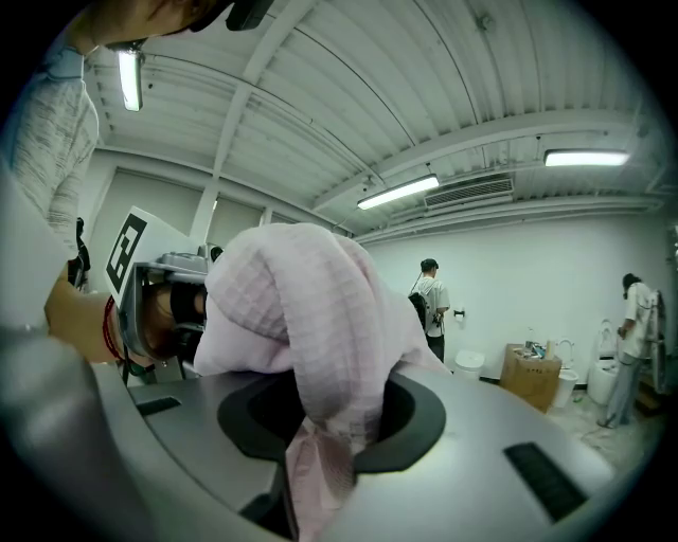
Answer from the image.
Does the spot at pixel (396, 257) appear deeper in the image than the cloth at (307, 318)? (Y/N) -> Y
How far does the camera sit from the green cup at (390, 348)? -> I don't see any green cup in this image.
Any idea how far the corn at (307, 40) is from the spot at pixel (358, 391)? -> I can't find the corn in this picture.
